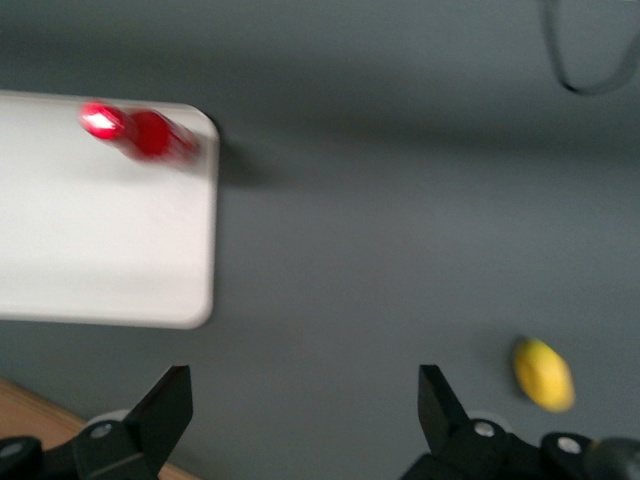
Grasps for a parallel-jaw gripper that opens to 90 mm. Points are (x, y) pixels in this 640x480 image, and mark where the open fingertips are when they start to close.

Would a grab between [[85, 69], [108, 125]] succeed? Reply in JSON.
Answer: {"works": false, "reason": "finger_hits_object"}

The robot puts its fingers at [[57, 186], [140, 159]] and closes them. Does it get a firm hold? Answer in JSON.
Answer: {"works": false, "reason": "misses"}

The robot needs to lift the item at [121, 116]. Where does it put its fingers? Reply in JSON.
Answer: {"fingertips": [[86, 159], [158, 110]]}

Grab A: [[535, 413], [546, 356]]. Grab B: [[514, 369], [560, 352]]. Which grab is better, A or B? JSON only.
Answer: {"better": "B", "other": "finger_hits_object"}

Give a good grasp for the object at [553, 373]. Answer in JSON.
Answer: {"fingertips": [[513, 382], [563, 357]]}

